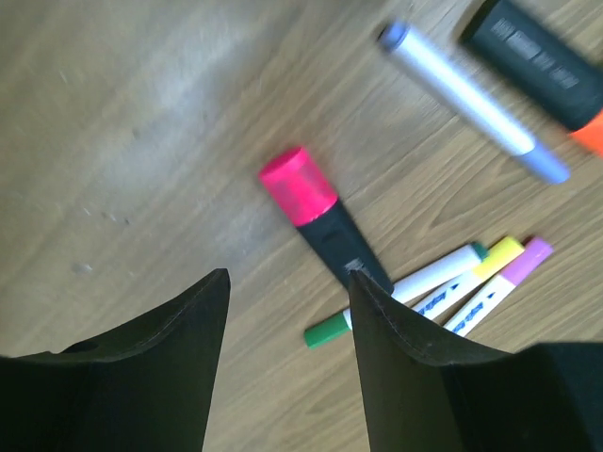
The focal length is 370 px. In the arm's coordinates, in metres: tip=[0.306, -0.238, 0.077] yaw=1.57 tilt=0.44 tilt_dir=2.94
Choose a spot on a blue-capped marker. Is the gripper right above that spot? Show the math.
Blue-capped marker: at (411, 49)
Where the gripper would land: (282, 219)
Error right in the picture ≈ 0.057 m
Error up in the picture ≈ 0.084 m
Picture right, in the arm's axes = (cos(yaw), sin(yaw)) = (cos(1.57), sin(1.57)) = (0.001, 1.000)
Picture up, in the arm's axes = (-sin(yaw), cos(yaw)) = (-1.000, 0.001)
Move = error right × picture right + error up × picture up = 0.057 × (0.001, 1.000) + 0.084 × (-1.000, 0.001) = (-0.084, 0.057) m
Goal = tip + move = (0.306, -0.238) + (-0.084, 0.057) = (0.222, -0.181) m
Length of the move = √((-0.084)² + 0.057²) = 0.102 m
Lined up (within 0.02 m)? 0.102 ≥ 0.02, so no
